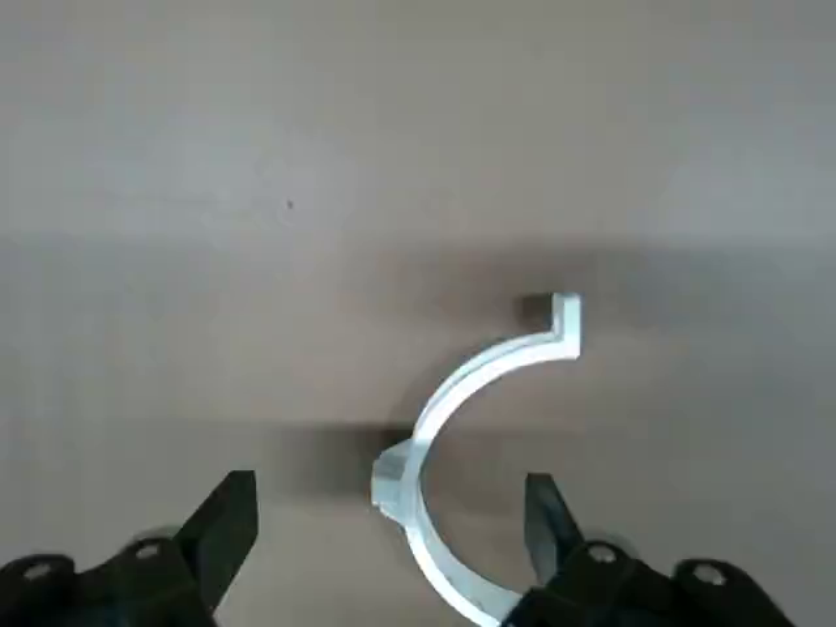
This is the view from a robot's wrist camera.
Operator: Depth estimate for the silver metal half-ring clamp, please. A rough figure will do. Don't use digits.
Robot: Nineteen centimetres
